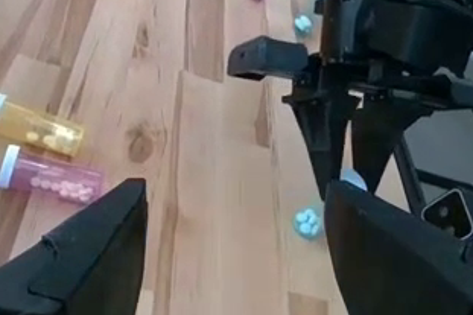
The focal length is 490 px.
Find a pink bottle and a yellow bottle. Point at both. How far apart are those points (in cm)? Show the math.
Pink bottle: pixel (31, 174), depth ≈ 32.0 cm
Yellow bottle: pixel (34, 128), depth ≈ 34.0 cm
Difference across the image ≈ 3.0 cm
Depth difference = 34.0 − 32.0 = 2.0 cm
Distance = √(difference across the image² + depth difference²) = √(3.0² + 2.0²) = 3.6 cm
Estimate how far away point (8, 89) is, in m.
0.36
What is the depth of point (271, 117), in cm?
45.5
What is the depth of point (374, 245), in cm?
8.3
